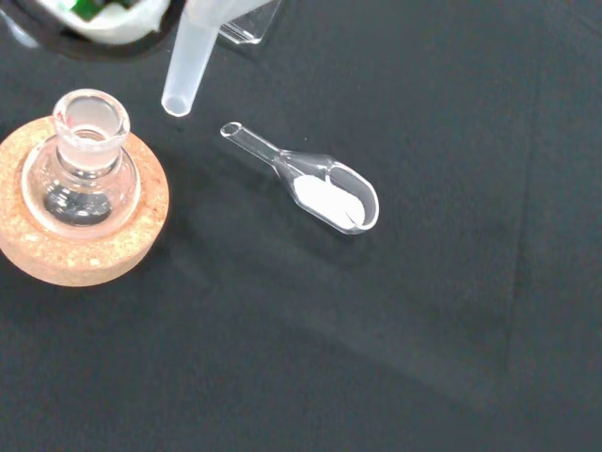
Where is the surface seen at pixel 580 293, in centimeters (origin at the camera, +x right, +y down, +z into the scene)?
(20.3, 4.9, 42.5)

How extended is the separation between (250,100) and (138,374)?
7.01 inches

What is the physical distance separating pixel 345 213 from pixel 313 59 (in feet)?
0.39

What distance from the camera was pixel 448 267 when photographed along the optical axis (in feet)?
1.25

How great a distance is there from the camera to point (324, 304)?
33.1 cm

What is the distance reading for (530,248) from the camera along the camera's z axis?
419 mm

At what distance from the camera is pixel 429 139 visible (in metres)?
0.41

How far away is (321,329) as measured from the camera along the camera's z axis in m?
0.33

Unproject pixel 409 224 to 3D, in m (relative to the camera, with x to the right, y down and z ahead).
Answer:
(0.070, -0.001, 0.379)

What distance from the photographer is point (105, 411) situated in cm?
26.4

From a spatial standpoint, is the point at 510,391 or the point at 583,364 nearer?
the point at 510,391

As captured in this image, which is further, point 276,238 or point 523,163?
point 523,163

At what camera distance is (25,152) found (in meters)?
0.26

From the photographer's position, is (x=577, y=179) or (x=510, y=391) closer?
(x=510, y=391)

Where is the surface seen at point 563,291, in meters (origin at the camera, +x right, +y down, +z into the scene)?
(0.188, 0.047, 0.418)

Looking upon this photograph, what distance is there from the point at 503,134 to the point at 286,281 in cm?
23.3

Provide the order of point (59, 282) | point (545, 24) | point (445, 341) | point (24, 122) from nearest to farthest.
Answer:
point (59, 282) → point (24, 122) → point (445, 341) → point (545, 24)

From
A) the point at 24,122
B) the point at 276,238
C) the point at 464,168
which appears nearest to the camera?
the point at 24,122

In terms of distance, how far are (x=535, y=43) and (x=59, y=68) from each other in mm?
401

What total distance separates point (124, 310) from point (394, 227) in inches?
6.97

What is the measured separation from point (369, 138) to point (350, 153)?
0.02 metres

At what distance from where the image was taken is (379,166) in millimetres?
386

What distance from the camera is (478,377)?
0.36 meters
